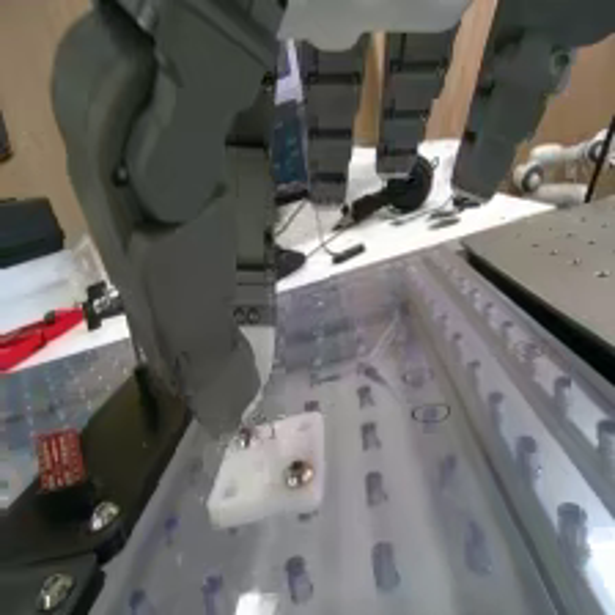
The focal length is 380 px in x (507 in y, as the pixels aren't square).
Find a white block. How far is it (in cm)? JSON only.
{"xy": [262, 492], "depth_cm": 12.7}
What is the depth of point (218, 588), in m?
0.109
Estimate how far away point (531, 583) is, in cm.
8.8
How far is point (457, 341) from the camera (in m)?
0.189
